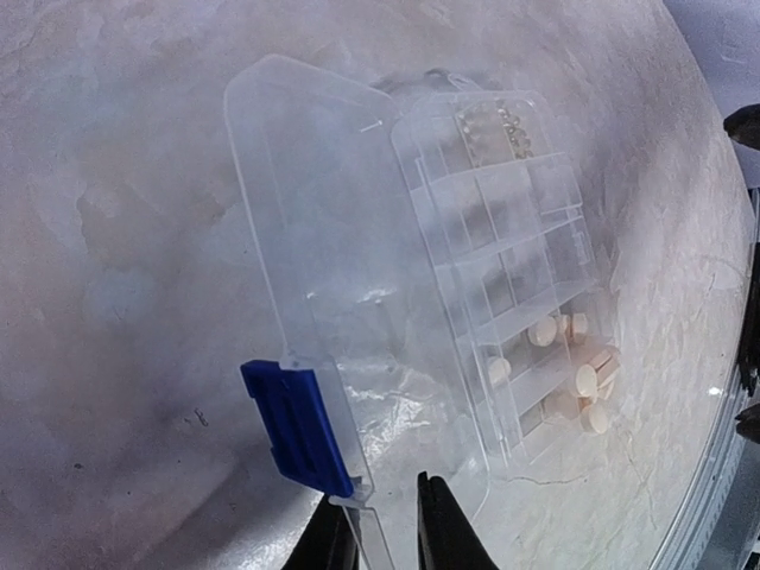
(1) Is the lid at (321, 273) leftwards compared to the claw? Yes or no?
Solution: yes
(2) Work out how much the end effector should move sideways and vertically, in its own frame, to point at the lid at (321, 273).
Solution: 1.8 cm to the left / 3.9 cm up
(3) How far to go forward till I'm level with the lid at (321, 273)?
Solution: 4.3 cm
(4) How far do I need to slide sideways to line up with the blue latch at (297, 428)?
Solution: 1.6 cm to the left
